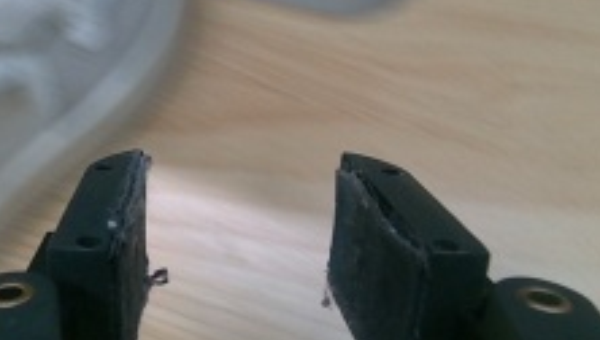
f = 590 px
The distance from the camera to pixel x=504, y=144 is 0.171 meters.
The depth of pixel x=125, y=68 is 0.166 meters.
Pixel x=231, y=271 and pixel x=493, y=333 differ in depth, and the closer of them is pixel x=493, y=333.
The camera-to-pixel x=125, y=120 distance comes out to 0.172 meters.
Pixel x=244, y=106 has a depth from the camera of 0.178 meters.
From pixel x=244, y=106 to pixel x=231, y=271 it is 0.054 meters.
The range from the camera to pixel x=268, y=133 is 0.172 meters.
